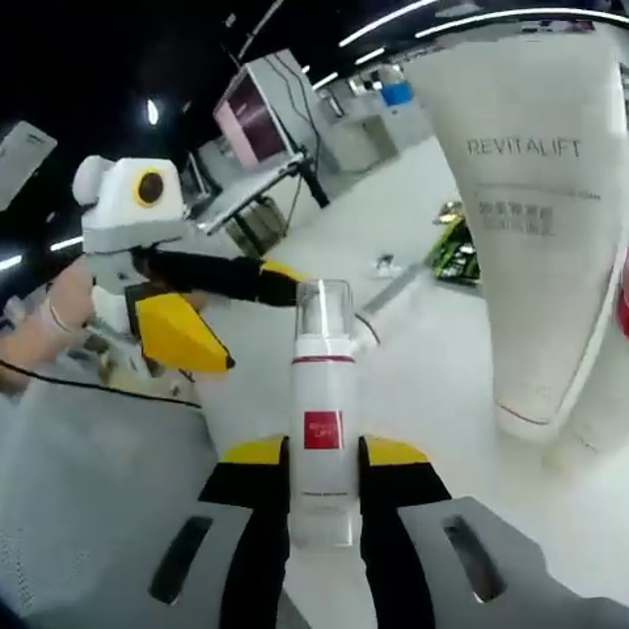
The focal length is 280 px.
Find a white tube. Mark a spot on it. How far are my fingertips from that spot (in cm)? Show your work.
Where the fingertips would meet: pixel (349, 429), depth ≈ 12.8 cm
White tube: pixel (325, 419), depth ≈ 10.0 cm
Ahead = object depth - fingertip depth = 10.0 - 12.8 = -2.8 cm
Right of the fingertips ≈ -1.1 cm
Down from the fingertips ≈ -1.6 cm
Distance = √(ahead² + right² + down²) = √((-2.8)² + (-1.1)² + (-1.6)²) = 3.4 cm
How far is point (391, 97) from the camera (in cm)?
213.4
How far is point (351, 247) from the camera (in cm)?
40.3
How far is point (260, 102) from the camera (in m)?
0.45
